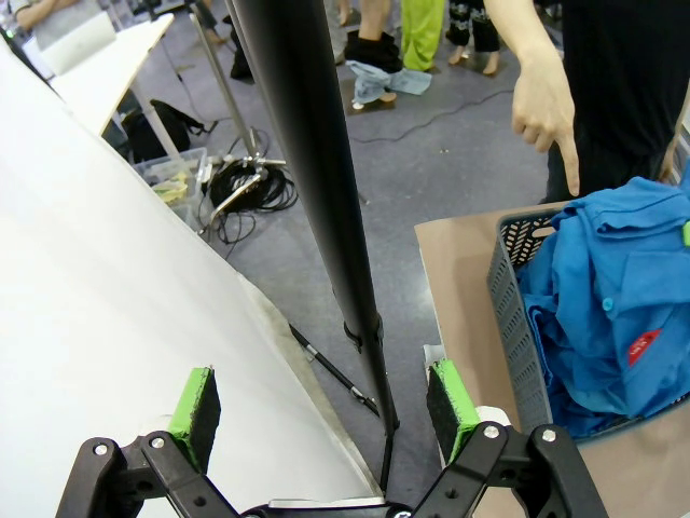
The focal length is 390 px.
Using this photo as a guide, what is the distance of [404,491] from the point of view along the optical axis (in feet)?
3.890

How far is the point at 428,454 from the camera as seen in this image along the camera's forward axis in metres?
1.236

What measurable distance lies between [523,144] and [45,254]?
2066 mm

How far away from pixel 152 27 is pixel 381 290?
4.931ft

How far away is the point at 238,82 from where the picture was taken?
2.426 metres

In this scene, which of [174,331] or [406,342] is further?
[406,342]

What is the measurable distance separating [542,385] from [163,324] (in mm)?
560

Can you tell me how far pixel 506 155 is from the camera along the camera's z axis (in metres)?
1.806

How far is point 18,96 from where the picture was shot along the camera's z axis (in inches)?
19.66

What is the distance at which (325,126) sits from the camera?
0.413ft

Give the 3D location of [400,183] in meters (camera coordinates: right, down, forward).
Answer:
(0.295, -0.387, 1.804)

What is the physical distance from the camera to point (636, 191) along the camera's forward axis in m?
0.339

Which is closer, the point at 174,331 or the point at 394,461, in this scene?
the point at 174,331

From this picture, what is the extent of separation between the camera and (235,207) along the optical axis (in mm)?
1852

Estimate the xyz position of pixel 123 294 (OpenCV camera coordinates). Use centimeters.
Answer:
(-32.3, 4.2, 52.8)

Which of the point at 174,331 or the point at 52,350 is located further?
the point at 174,331

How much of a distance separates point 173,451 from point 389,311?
4.766 ft
